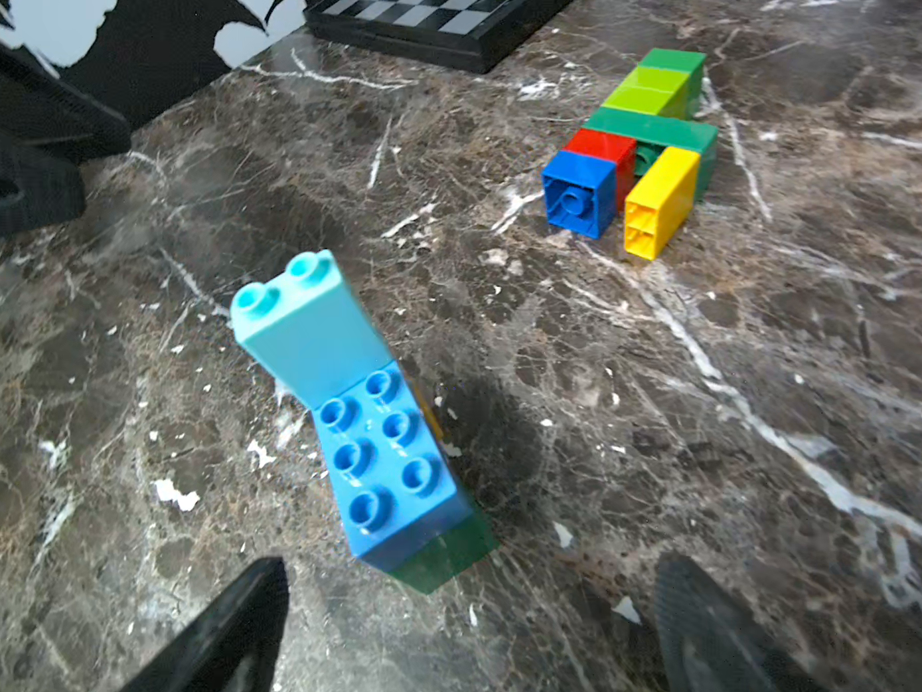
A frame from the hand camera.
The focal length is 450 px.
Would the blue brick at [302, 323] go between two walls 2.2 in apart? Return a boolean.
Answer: True
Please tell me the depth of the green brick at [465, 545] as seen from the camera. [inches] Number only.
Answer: 5.8
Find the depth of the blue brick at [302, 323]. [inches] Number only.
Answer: 4.9
